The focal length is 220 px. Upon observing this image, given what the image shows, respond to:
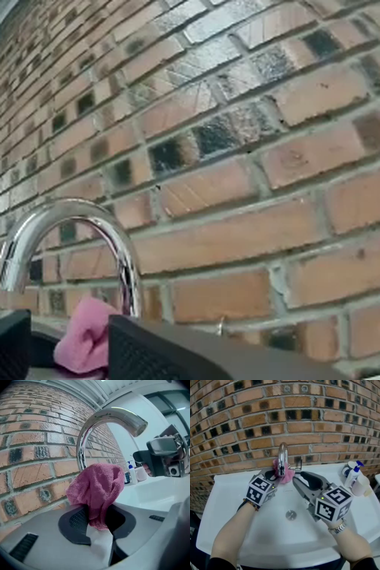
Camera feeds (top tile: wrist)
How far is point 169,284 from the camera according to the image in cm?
27.4

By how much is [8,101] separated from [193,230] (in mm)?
693

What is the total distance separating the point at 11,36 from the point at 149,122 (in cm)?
96.0

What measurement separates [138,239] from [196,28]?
342 mm

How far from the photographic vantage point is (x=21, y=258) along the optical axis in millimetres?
110

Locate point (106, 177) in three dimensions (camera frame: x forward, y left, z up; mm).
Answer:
(338, 127, 21)

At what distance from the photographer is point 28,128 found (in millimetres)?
444

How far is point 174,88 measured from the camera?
0.34 m

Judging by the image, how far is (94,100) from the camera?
0.39m

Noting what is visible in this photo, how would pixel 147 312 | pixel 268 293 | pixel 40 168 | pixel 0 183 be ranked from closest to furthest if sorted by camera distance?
pixel 268 293
pixel 147 312
pixel 40 168
pixel 0 183

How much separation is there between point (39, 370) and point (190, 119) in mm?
333

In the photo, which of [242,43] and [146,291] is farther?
[242,43]

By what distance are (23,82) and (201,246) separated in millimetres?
676

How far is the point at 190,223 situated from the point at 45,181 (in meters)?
0.30

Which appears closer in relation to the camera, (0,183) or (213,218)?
(213,218)

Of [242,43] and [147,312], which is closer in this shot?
[147,312]

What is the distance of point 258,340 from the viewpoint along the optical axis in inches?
9.22

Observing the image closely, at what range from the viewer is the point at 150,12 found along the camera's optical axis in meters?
0.39

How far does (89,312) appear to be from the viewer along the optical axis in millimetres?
150

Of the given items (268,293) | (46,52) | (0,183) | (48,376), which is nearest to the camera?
(48,376)

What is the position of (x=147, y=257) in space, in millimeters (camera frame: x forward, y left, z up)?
(289, 51, -88)

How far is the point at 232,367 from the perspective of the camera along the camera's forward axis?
0.06 m

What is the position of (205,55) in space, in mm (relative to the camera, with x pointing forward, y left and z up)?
(333, -37, 195)
